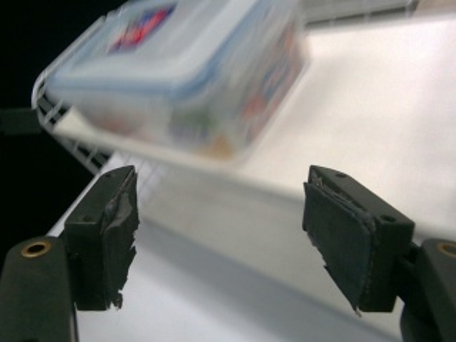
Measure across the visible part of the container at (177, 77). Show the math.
Real size ~ 18.8 cm
Edges: (47, 81), (294, 81)
Size in the image = 294 - 47 = 247 px
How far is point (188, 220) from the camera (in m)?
0.439
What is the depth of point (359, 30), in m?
0.230
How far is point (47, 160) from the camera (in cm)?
111.9
